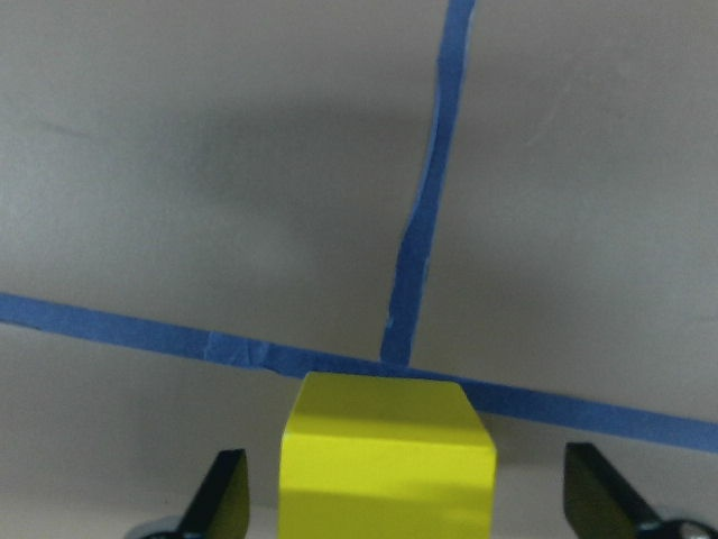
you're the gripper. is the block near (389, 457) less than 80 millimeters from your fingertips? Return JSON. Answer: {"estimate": true}
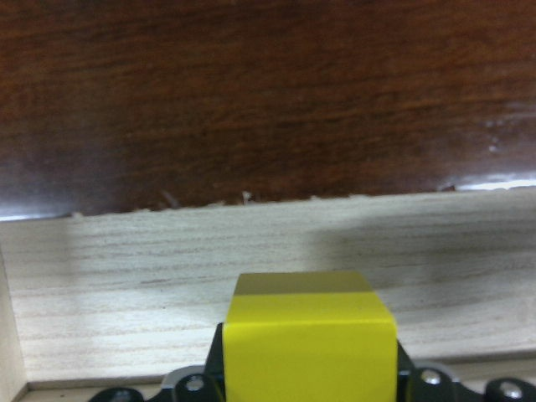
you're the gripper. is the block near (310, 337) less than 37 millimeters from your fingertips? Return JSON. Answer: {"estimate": false}
